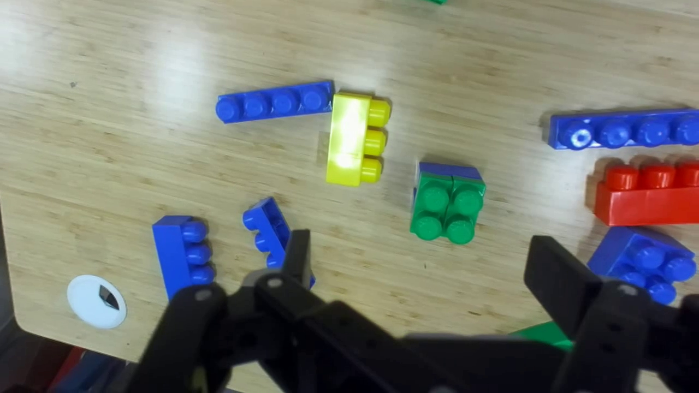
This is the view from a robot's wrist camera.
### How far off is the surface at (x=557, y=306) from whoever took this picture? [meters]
Looks like 0.14 m.

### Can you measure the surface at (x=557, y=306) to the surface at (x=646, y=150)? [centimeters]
That's roughly 37 cm.

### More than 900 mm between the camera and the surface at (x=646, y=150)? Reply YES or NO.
NO

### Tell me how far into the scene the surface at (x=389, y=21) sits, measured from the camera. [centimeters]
About 41 cm.

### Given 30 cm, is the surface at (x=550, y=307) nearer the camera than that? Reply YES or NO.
YES

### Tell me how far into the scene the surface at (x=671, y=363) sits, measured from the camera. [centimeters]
It's roughly 11 cm from the lens.

